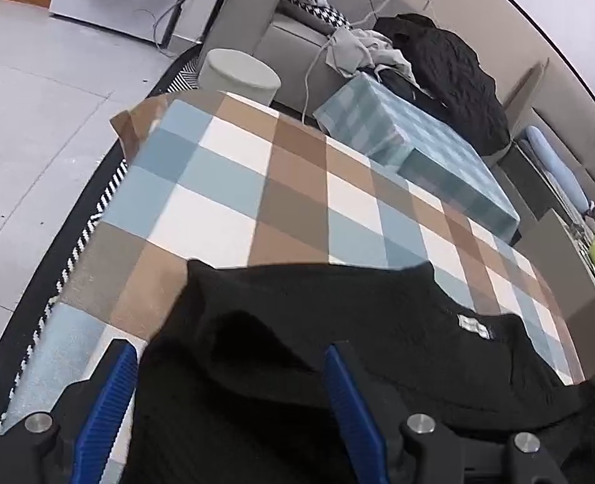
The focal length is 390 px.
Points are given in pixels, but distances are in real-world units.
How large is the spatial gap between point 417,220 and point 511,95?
2641 millimetres

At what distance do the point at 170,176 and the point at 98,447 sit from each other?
26.3 cm

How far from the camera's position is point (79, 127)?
1022 millimetres

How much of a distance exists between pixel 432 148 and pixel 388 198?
80.5 cm

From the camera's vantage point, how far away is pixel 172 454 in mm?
156

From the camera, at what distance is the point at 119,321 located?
0.198 m

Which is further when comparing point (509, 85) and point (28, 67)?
point (509, 85)

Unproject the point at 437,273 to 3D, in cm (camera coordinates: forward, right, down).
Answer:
(43.1, 16.6, 3.5)

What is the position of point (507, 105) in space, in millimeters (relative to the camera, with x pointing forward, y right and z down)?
(2556, 1677, -1046)

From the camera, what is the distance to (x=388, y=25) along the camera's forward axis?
161.5cm

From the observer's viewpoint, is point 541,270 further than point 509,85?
No

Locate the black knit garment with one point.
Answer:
(365, 355)

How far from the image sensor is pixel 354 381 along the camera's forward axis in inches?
3.66

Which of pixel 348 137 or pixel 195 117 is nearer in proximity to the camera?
pixel 195 117

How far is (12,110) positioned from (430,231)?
1.210m

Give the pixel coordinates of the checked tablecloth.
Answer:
[240, 205]

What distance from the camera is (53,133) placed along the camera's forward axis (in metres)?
0.946

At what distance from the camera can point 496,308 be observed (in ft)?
1.523

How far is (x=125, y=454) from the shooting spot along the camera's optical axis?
0.151 m
